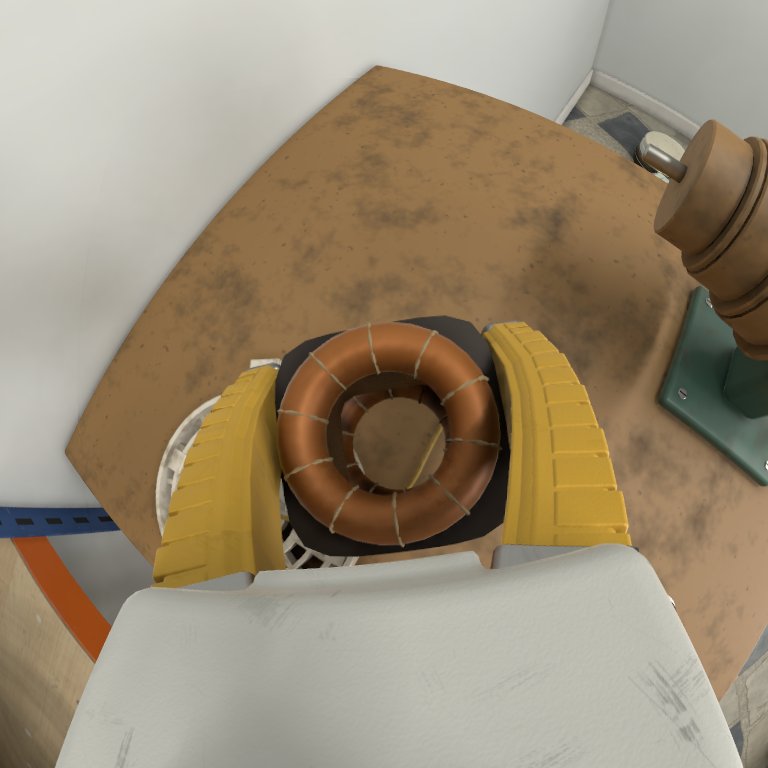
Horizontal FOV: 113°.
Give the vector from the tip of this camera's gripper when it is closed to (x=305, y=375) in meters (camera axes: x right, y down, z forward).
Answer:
(-0.027, 0.001, -0.039)

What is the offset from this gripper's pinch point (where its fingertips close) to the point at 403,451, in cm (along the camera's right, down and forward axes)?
(1.2, 4.6, 7.1)

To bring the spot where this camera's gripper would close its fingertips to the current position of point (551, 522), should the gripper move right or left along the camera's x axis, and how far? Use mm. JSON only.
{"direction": "right", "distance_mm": 29}

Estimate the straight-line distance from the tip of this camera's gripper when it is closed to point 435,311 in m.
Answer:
0.11

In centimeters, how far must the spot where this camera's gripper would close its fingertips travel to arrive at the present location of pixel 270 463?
6.5

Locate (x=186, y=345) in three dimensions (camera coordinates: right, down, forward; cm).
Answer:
(-15.4, -3.0, 27.7)

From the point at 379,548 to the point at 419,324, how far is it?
85 millimetres

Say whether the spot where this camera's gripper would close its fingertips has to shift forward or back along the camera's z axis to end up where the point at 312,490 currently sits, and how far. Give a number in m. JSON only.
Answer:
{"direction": "back", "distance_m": 0.049}

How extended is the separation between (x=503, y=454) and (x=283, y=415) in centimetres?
7.8

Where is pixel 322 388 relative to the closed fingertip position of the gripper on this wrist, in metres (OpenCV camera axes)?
(-0.021, 0.006, -0.039)

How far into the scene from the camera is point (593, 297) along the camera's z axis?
247 millimetres

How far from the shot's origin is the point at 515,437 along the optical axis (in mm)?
90

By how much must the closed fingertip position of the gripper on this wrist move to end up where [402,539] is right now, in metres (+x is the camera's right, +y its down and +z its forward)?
(0.005, 0.053, -0.053)

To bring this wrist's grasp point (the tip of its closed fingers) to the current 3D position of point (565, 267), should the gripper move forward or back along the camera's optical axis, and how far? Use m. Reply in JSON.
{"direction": "forward", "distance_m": 0.086}

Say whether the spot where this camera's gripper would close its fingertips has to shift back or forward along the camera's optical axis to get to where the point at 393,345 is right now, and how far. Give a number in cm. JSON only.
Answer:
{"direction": "back", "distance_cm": 4.1}

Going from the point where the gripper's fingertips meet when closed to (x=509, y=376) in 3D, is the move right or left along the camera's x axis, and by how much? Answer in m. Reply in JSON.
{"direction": "right", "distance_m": 0.039}

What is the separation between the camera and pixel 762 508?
0.19 meters

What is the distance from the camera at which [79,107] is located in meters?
0.14

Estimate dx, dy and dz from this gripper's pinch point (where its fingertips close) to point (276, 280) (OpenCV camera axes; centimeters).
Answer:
(-8.2, -7.4, 11.1)

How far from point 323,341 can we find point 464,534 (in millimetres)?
90
